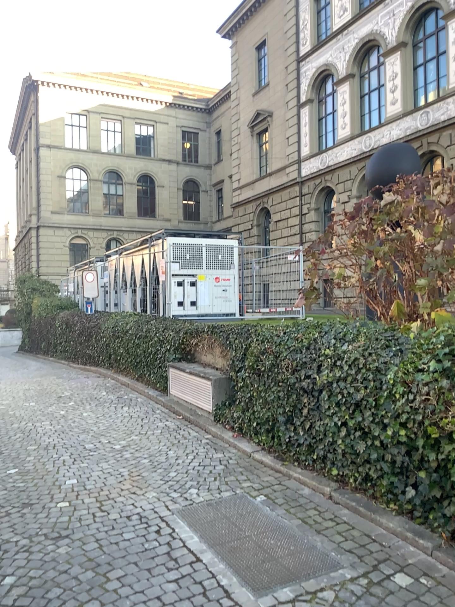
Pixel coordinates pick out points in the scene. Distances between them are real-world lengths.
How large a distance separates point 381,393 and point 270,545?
52.7 inches

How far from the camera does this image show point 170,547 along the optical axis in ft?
10.9

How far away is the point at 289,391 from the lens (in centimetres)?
493

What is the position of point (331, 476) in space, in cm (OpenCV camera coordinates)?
(89, 152, 427)

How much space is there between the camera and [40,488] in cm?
437

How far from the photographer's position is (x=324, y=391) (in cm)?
445

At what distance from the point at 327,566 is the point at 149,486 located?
184 centimetres

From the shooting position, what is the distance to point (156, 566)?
3105mm

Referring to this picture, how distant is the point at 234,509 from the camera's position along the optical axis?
12.6ft

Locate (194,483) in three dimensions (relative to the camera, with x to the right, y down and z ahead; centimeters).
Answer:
(-28, 163, 440)

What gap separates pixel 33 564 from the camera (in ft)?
10.3

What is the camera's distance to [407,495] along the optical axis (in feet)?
11.6

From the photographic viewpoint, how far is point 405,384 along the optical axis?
3564mm

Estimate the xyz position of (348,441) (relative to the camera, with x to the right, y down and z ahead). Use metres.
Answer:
(0.99, 1.17, 4.09)
